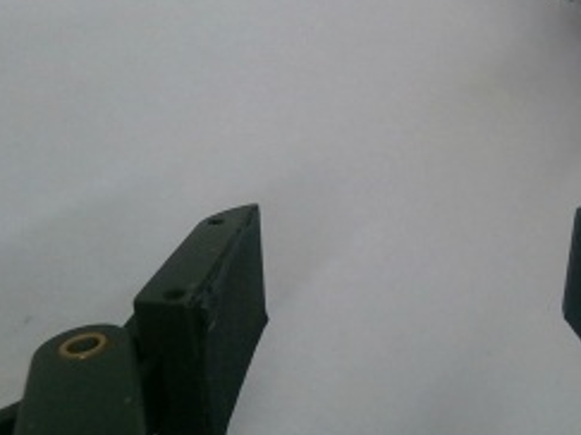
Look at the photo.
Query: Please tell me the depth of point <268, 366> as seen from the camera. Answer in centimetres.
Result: The camera is 15.0 cm from point <268, 366>.
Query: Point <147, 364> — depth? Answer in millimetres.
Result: I'd say 73 mm.
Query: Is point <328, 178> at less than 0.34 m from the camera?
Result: Yes.
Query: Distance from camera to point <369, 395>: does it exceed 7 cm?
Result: Yes.
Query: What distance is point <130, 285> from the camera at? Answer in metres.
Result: 0.148 m from the camera.
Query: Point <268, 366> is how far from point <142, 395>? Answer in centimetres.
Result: ~9.1 cm
